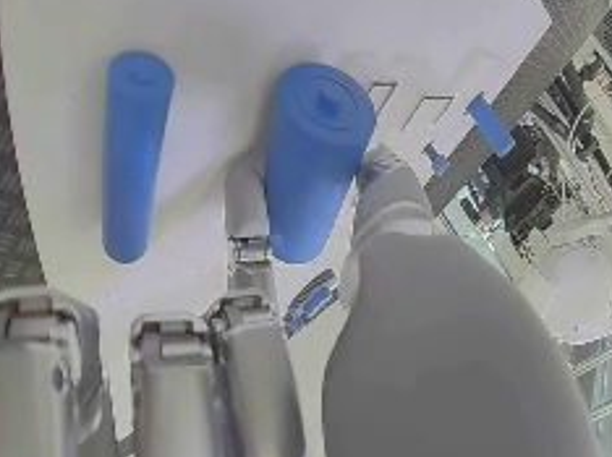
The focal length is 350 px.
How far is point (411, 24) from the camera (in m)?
0.133
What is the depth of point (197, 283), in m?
0.181
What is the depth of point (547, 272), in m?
0.317
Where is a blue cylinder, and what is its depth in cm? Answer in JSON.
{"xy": [137, 87], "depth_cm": 6.2}
